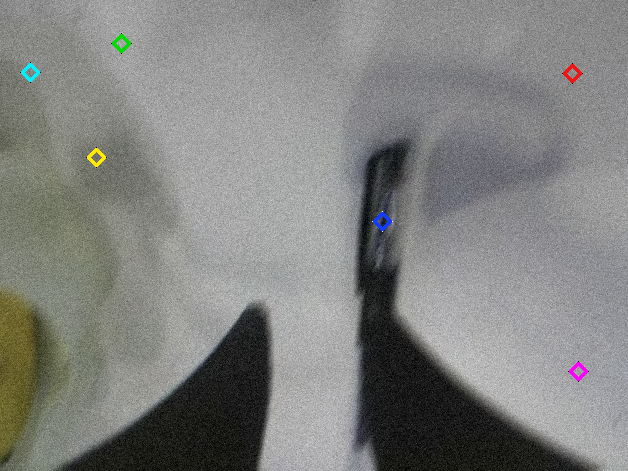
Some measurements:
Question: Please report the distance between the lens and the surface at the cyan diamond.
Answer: 7.7 inches

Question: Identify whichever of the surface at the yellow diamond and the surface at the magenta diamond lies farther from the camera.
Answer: the surface at the yellow diamond

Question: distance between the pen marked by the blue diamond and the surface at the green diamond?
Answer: 4.5 inches

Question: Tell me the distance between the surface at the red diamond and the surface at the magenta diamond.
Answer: 3.3 inches

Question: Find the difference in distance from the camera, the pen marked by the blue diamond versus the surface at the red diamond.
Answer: 1.1 inches

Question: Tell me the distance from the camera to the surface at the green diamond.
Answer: 6.8 inches

